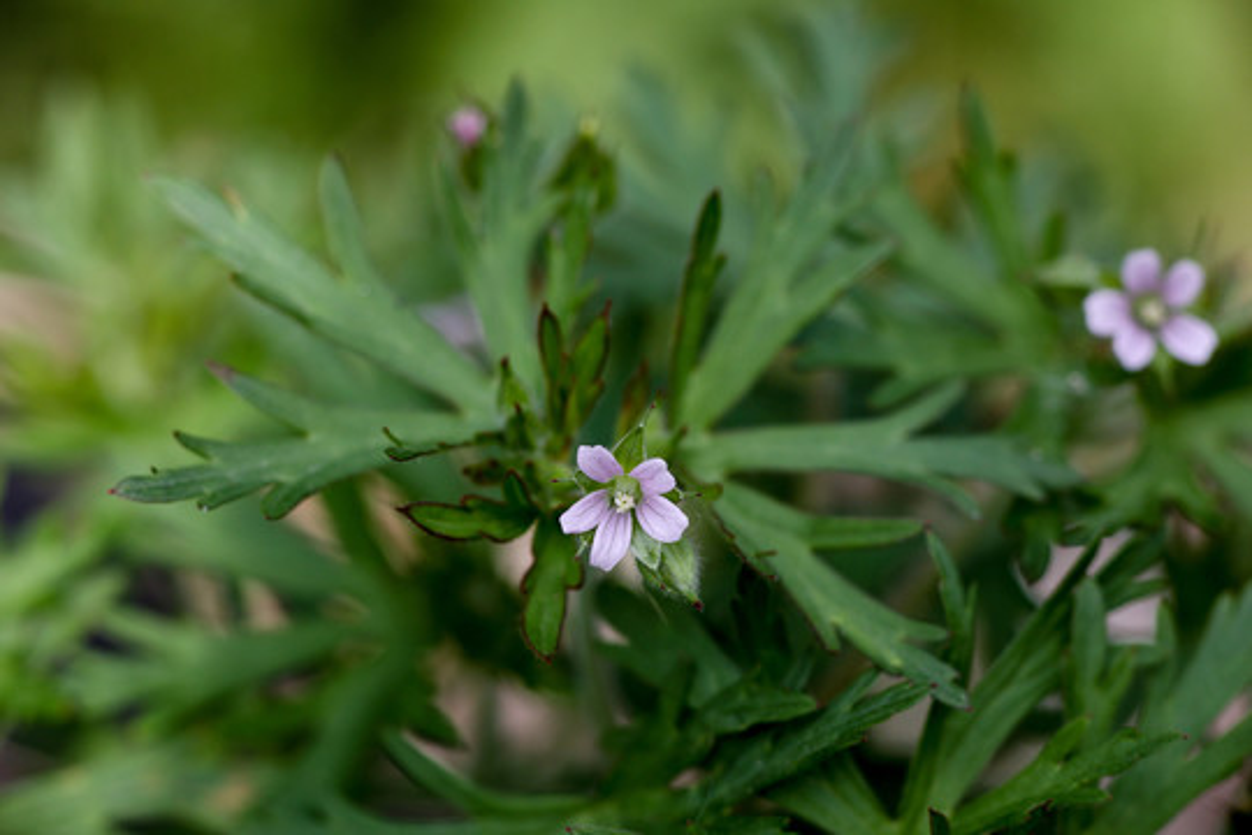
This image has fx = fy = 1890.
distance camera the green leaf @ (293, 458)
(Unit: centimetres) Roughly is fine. 14 cm
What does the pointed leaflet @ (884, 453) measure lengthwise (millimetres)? 30 mm
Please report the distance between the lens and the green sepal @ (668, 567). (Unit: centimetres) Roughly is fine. 13 cm
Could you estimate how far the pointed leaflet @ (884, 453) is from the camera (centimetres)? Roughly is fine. 15 cm
